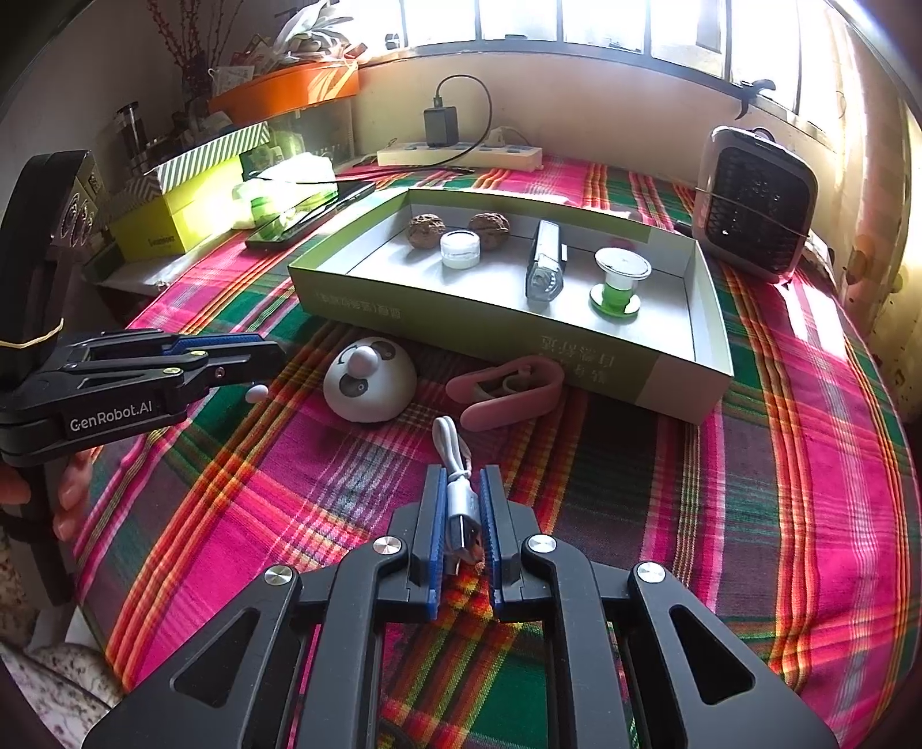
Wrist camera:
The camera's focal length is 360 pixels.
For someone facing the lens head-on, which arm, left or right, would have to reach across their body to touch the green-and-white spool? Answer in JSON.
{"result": "right"}

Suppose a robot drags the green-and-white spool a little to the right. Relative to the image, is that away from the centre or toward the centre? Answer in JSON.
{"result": "away from the centre"}

